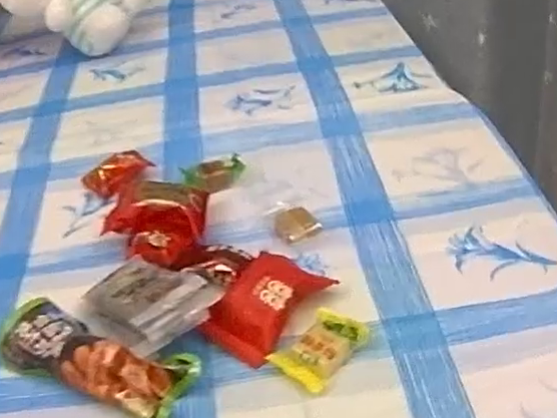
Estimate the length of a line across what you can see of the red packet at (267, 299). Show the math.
Actual size ≈ 5.9 cm
Endpoints: (223, 347), (299, 266)
Apparent size = √((299 − 223)² + (347 − 266)²) = 111 px
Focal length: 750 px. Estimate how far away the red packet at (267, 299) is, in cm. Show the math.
Distance from the camera = focal length × actual size / apparent size = 750 × 5.9 / 111 = 39.9 cm
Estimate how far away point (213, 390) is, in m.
0.363
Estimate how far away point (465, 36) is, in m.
1.018
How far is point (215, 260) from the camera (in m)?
0.420
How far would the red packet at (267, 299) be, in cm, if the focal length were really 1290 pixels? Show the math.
Distance from the camera = focal length × actual size / apparent size = 1290 × 5.9 / 111 = 68.6 cm
